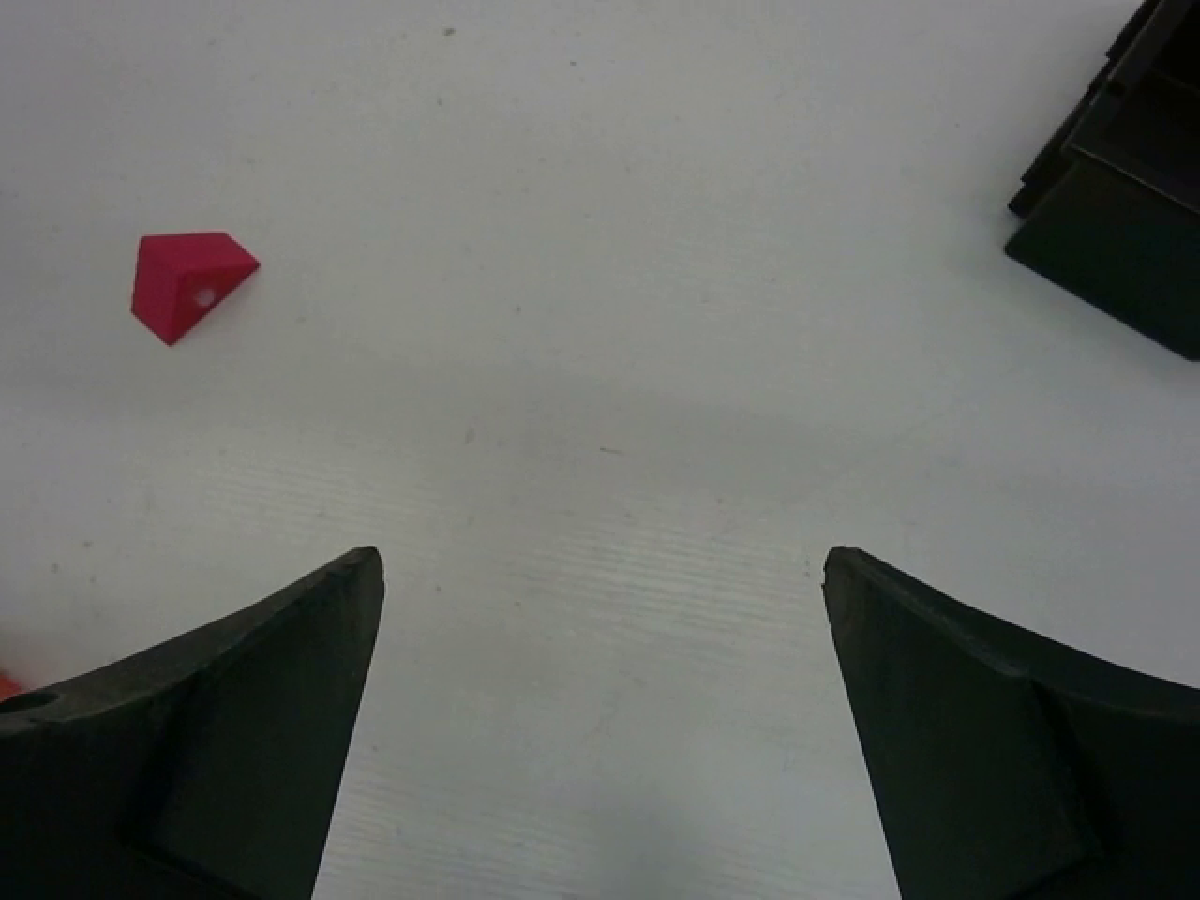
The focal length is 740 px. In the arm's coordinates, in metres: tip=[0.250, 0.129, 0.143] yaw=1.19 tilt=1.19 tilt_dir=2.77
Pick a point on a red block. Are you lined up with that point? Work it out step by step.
Red block: pixel (190, 272)
Spot straight below the gripper: (618, 623)
Offset right in the picture: about -0.188 m
Offset up in the picture: about 0.148 m
Picture right, in the arm's axes = (cos(yaw), sin(yaw)) = (cos(1.19), sin(1.19)) = (0.372, 0.928)
Picture up, in the arm's axes = (-sin(yaw), cos(yaw)) = (-0.928, 0.372)
Move = offset right * picture right + offset up * picture up = -0.188 * (0.372, 0.928) + 0.148 * (-0.928, 0.372) = (-0.207, -0.119) m
Target = tip + move = (0.250, 0.129) + (-0.207, -0.119) = (0.043, 0.010) m
Distance to move = sqrt((-0.207)^2 + (-0.119)^2) = 0.239 m
Lined up (within 0.02 m)? 0.239 >= 0.02, so no
